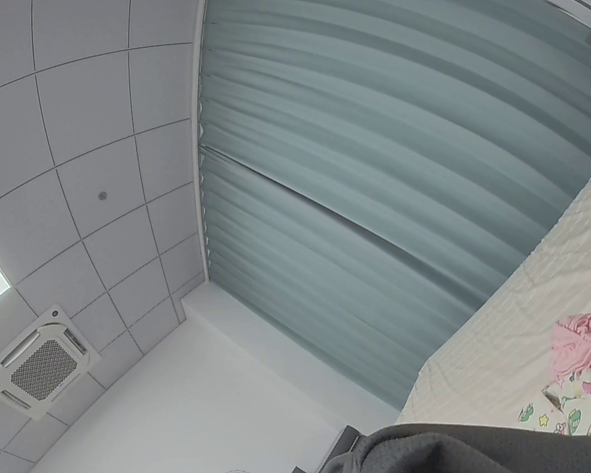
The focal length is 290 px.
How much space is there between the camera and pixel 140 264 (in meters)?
2.68

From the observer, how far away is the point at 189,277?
338.1 cm

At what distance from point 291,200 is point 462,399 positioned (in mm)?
1761

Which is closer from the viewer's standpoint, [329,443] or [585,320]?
[585,320]

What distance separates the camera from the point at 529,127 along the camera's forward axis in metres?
1.06

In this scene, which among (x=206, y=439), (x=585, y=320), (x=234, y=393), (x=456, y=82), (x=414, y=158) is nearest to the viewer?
(x=585, y=320)

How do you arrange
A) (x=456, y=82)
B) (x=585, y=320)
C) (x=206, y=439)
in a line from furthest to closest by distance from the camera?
(x=206, y=439)
(x=456, y=82)
(x=585, y=320)

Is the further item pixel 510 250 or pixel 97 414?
pixel 97 414

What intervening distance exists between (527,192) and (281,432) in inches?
119.32

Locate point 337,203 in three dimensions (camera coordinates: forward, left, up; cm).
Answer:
(196.7, -27.7, 22.3)

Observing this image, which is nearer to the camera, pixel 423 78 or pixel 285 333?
pixel 423 78

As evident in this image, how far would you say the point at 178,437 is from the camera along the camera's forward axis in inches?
98.42

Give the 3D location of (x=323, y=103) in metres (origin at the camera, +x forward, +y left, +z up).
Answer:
(1.717, -0.144, 0.804)

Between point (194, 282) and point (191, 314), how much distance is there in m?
0.39

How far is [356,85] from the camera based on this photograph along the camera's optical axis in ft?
5.07

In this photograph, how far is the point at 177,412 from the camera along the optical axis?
2696mm

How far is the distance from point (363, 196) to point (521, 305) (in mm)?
1180

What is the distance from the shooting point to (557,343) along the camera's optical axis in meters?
0.36

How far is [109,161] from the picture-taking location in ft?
6.61

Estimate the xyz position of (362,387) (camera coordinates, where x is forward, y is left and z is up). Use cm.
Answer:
(272.9, -67.8, -159.2)

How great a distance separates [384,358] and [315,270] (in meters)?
1.02

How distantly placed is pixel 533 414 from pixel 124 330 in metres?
3.39

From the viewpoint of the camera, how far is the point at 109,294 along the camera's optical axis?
97.75 inches
